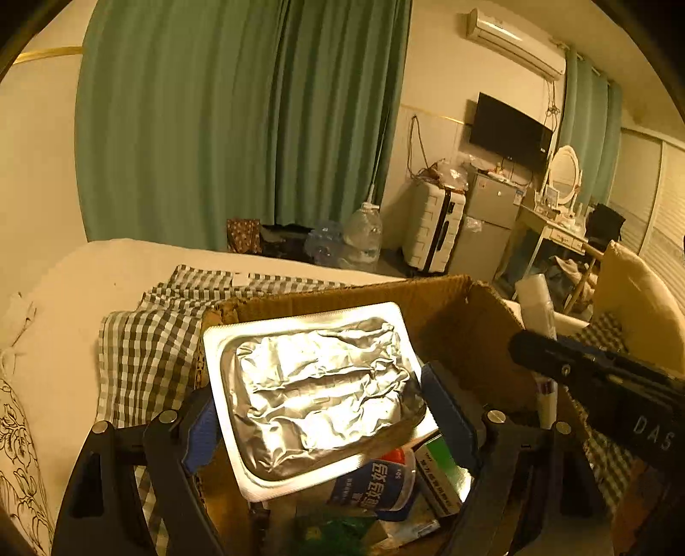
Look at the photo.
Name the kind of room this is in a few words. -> a bedroom or living space
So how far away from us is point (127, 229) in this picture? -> about 686mm
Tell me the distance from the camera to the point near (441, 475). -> about 161mm
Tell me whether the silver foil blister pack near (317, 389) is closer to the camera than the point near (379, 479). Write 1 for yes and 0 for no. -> 1
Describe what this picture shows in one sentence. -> A black gripper holds a shiny silver foil pack with a white edge over an open cardboard box of assorted items, in a room with green curtains, a wall-mounted TV and a small fridge.
